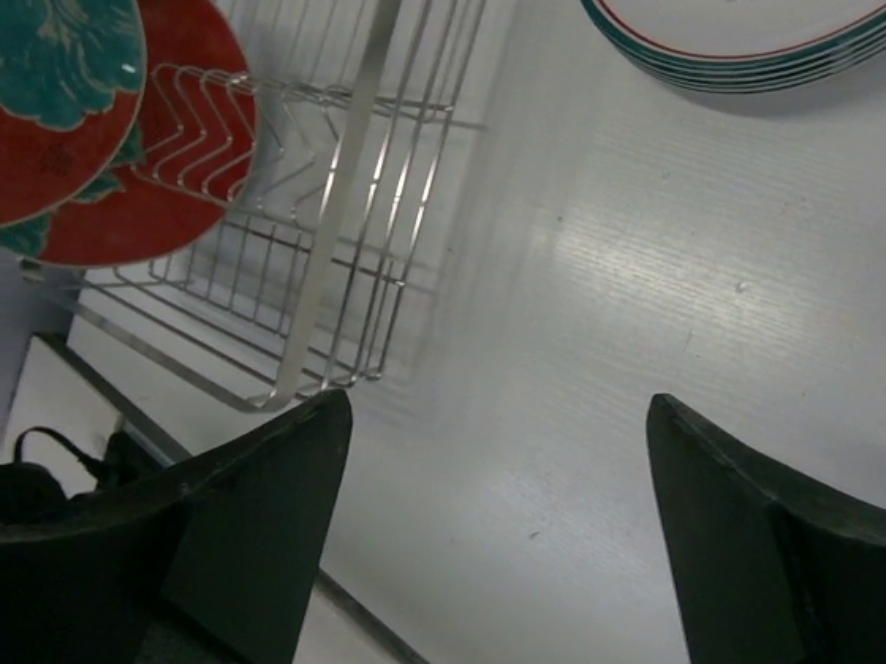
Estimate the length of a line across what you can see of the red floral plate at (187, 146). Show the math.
Real span ≈ 20.1 cm
Edge pixels: (96, 266), (211, 2)
Apparent span = √((211 - 96)² + (266 - 2)²) = 288 px
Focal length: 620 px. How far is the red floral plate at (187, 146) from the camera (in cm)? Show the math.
Depth = focal length · real span / apparent span = 620 · 20.1 / 288 = 43.3 cm
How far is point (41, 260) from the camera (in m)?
0.410
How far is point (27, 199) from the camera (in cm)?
36.8
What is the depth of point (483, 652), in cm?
36.0
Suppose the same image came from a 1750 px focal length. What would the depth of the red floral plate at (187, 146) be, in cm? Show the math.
Depth = focal length · real span / apparent span = 1750 · 20.1 / 288 = 122.1 cm
